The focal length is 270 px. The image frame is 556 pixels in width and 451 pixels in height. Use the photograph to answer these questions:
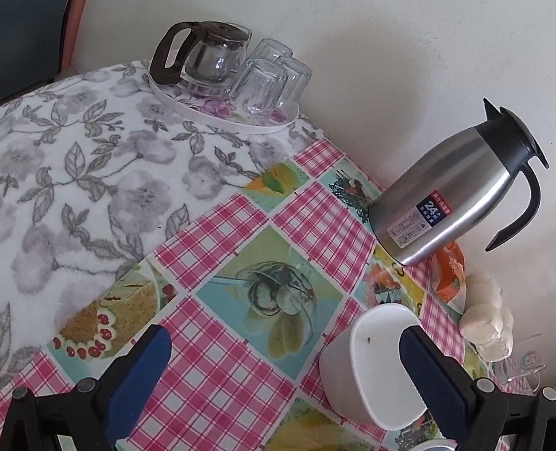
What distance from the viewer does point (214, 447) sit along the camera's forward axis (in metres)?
0.146

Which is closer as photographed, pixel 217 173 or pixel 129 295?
pixel 129 295

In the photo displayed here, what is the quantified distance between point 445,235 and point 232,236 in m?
0.283

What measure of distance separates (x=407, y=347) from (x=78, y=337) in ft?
0.691

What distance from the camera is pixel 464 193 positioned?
28.6 centimetres

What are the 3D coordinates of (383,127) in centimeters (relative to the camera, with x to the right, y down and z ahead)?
(19.3, -18.6, 45.5)

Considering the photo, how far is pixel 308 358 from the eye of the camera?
0.228 meters

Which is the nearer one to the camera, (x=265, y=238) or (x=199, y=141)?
(x=265, y=238)

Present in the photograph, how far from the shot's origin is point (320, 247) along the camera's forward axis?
0.313 m

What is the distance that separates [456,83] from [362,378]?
473 millimetres

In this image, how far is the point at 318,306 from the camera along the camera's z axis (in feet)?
0.873

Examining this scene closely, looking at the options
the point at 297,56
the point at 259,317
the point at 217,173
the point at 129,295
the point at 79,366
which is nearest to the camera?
the point at 79,366

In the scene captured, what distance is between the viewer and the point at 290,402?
194 mm

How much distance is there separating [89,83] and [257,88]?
26.0 cm

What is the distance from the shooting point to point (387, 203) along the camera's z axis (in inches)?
14.82

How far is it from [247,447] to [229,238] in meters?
0.192

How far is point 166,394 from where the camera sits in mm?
157

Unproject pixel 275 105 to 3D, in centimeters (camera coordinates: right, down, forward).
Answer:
(-0.5, -18.8, 39.6)

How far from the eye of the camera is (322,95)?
48.4 centimetres

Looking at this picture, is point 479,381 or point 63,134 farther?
point 63,134

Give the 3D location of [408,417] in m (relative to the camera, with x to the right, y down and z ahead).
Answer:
(0.111, 0.160, 0.166)

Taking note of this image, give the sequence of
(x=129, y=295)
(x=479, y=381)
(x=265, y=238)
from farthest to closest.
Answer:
1. (x=265, y=238)
2. (x=129, y=295)
3. (x=479, y=381)

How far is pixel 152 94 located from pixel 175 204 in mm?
211
